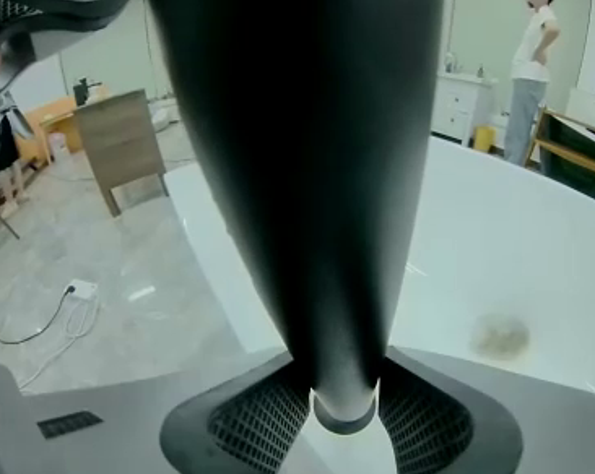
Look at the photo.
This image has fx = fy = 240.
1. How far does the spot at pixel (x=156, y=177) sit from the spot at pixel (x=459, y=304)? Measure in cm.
Approx. 231.9 centimetres.
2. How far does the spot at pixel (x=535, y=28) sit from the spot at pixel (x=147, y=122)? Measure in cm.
Approx. 243.7 centimetres.
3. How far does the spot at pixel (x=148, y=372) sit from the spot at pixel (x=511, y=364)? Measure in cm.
Approx. 111.0 centimetres.
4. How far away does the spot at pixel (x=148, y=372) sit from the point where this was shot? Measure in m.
Approx. 0.759 metres.
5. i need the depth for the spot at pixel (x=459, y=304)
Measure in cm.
Approx. 62.2 centimetres.
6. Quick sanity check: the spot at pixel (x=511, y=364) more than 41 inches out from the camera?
No.
